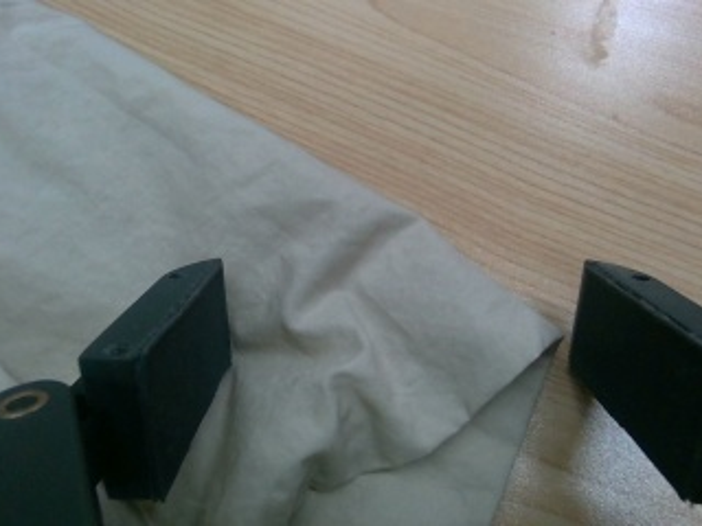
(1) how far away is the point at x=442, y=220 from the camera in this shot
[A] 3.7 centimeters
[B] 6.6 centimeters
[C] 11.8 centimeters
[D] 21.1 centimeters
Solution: [C] 11.8 centimeters
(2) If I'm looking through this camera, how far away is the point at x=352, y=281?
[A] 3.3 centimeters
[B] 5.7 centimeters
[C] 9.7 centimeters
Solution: [C] 9.7 centimeters
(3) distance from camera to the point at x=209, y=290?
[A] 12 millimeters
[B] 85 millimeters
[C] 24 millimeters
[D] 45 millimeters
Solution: [B] 85 millimeters
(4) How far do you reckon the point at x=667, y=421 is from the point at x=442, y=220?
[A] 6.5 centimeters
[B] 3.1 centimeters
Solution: [A] 6.5 centimeters
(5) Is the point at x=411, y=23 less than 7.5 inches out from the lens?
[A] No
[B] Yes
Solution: [B] Yes
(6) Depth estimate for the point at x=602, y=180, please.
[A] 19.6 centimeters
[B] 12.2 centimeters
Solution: [B] 12.2 centimeters
